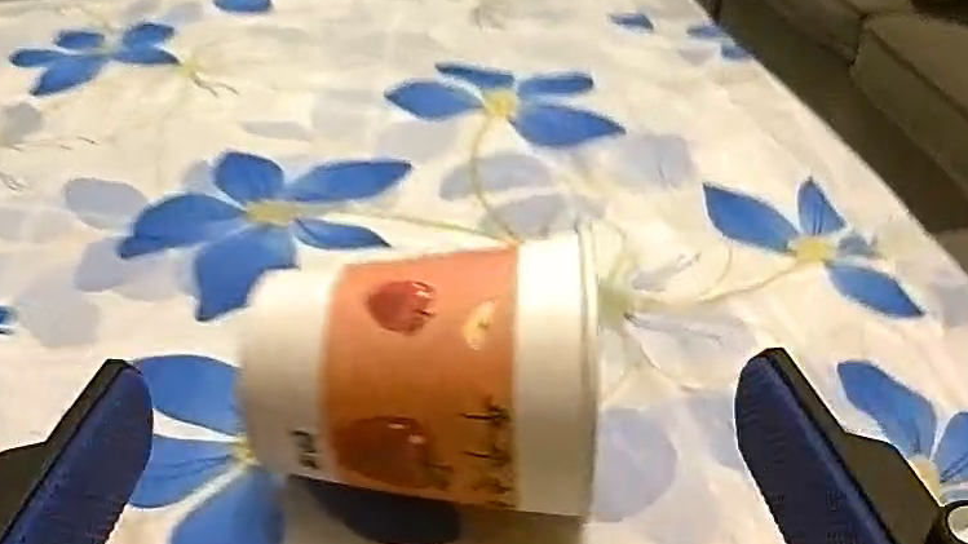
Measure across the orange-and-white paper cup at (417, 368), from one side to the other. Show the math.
Actual size ≈ 5.7 cm
Edge pixels: (412, 499), (423, 251)
Size in pixels = √((423 − 412)² + (499 − 251)²) = 248 px
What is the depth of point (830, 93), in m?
1.476
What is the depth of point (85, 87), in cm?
37.8
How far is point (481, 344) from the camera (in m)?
0.160
